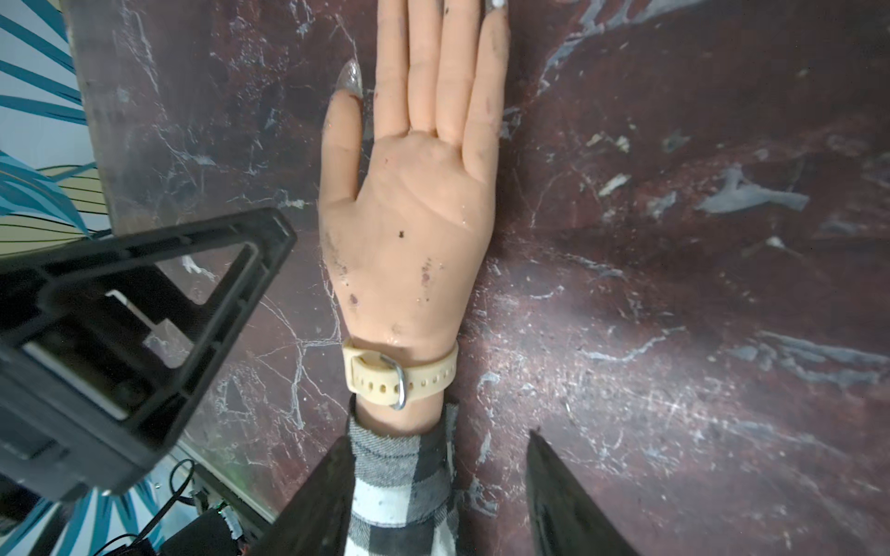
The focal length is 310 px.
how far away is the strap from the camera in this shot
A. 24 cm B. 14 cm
B
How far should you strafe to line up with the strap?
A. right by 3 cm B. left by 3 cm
B
